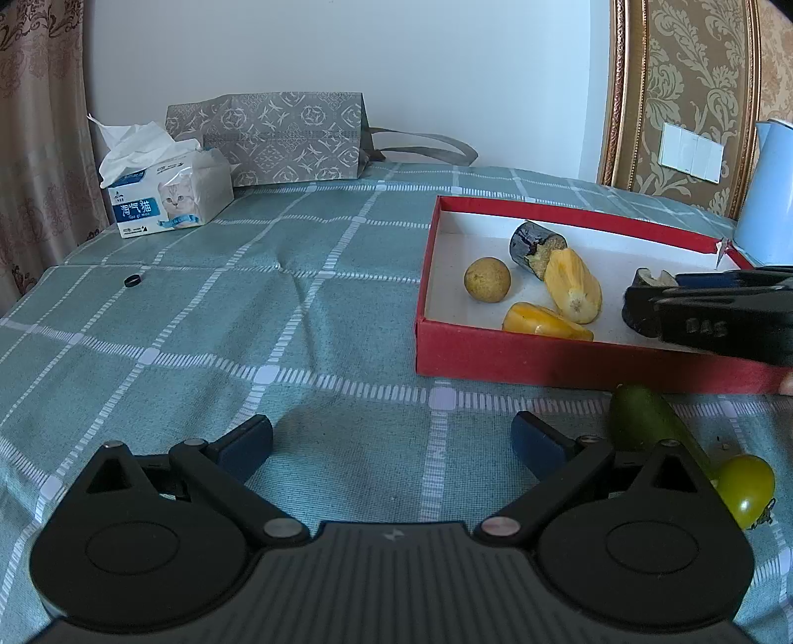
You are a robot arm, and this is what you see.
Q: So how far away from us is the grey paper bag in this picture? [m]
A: 0.420
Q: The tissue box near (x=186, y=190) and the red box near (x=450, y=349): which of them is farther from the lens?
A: tissue box
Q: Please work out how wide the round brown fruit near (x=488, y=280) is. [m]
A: 0.029
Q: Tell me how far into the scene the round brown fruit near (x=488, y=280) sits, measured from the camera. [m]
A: 0.217
